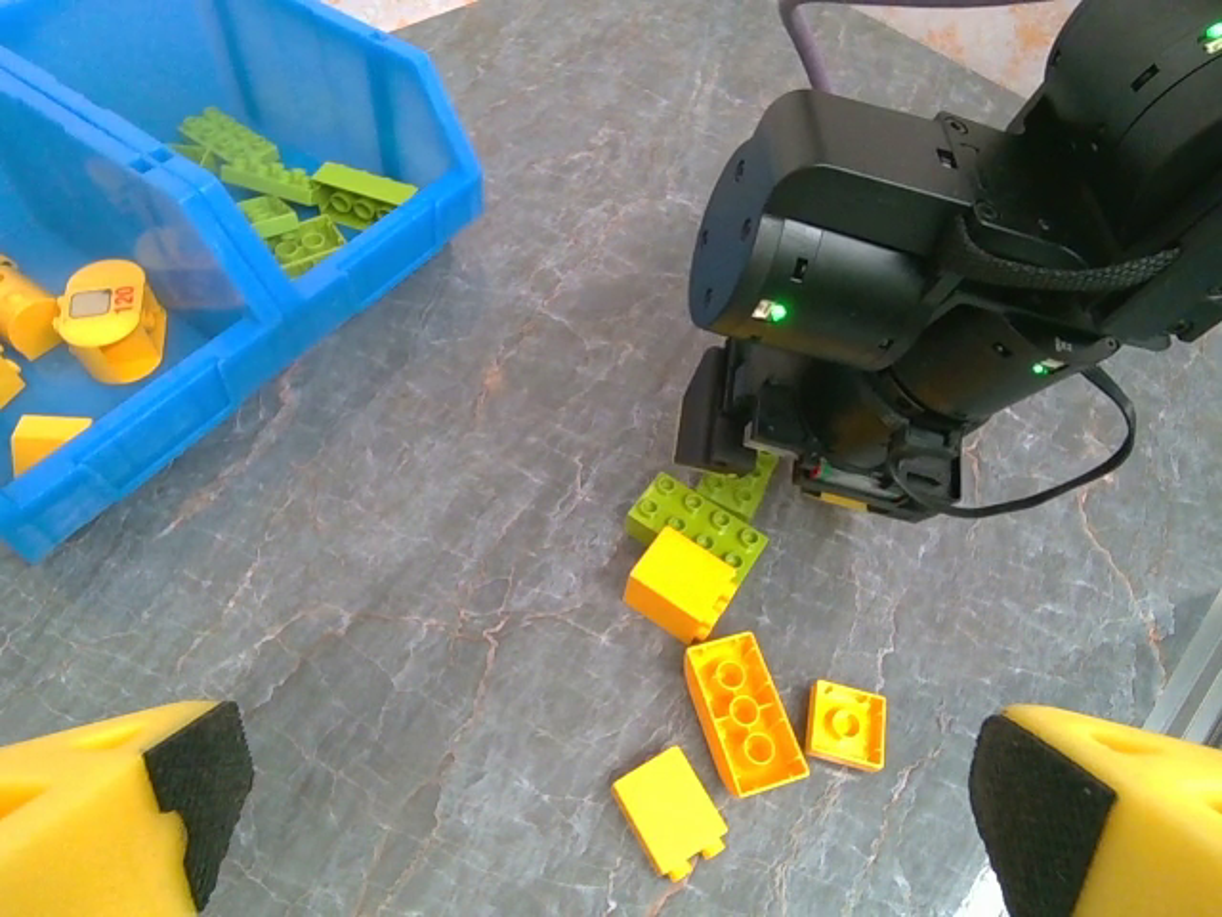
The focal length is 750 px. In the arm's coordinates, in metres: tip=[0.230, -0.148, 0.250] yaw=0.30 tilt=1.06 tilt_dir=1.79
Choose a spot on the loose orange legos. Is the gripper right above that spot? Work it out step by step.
Loose orange legos: pixel (745, 713)
Where the gripper would land: (542, 897)
Gap right in the picture ≈ 0.084 m
Gap up in the picture ≈ 0.068 m
Picture right, in the arm's axes = (cos(yaw), sin(yaw)) = (cos(0.30), sin(0.30)) = (0.955, 0.296)
Picture up, in the arm's axes = (-sin(yaw), cos(yaw)) = (-0.296, 0.955)
Move = gap right * picture right + gap up * picture up = 0.084 * (0.955, 0.296) + 0.068 * (-0.296, 0.955) = (0.060, 0.090) m
Target = tip + move = (0.230, -0.148) + (0.060, 0.090) = (0.290, -0.058) m
Distance to move = sqrt(0.060^2 + 0.090^2) = 0.108 m
Lined up (within 0.02 m)? 0.108 >= 0.02, so no
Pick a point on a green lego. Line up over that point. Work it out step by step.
Green lego: pixel (705, 512)
Where the gripper would land: (542, 897)
Gap right in the picture ≈ 0.073 m
Gap up in the picture ≈ 0.165 m
Picture right, in the arm's axes = (cos(yaw), sin(yaw)) = (cos(0.30), sin(0.30)) = (0.955, 0.296)
Picture up, in the arm's axes = (-sin(yaw), cos(yaw)) = (-0.296, 0.955)
Move = gap right * picture right + gap up * picture up = 0.073 * (0.955, 0.296) + 0.165 * (-0.296, 0.955) = (0.021, 0.179) m
Target = tip + move = (0.230, -0.148) + (0.021, 0.179) = (0.251, 0.031) m
Distance to move = sqrt(0.021^2 + 0.179^2) = 0.180 m
Lined up before moving (within 0.02 m)? 0.180 >= 0.02, so no
